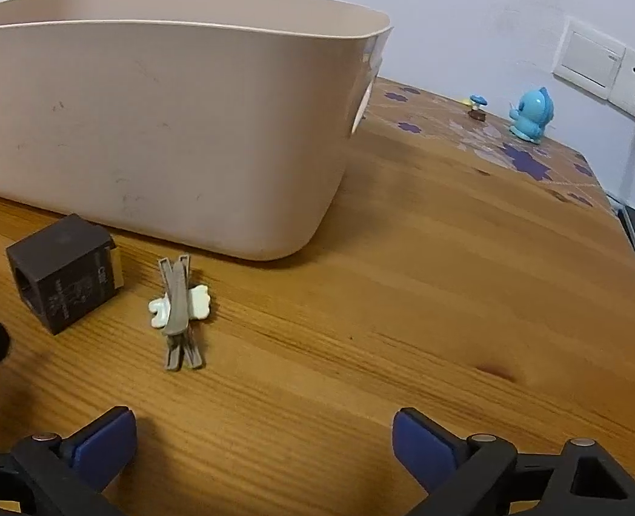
- how far away is the spot at pixel <390, 54> from the camera in this shot
Roughly is fine. Tell me briefly.
- Looks like 22 inches.
- Estimate the distance from the camera to the spot at pixel <592, 464>. Roughly is fine. Tell me briefly.
- Close to 3 inches.
- Estimate the camera's range to the spot at pixel <84, 176>. Roughly is fine. Tell me briefly.
- Approximately 8 inches.
- What depth does the camera see the spot at pixel <84, 280> at? Roughly is fine. Answer in a sentence.
- The spot at pixel <84, 280> sits about 7 inches away.
- Give me the range from the camera to the spot at pixel <235, 120>. Roughly is fine. Tell me briefly.
- Depth: 7 inches.
- Could you estimate how far the spot at pixel <80, 461> is from the camera? Roughly is fine. Answer in a sentence.
- The spot at pixel <80, 461> sits about 3 inches away.
- How far away from the viewer does the spot at pixel <239, 379> sit? Roughly is fine. Tell me briefly.
- Around 7 inches.
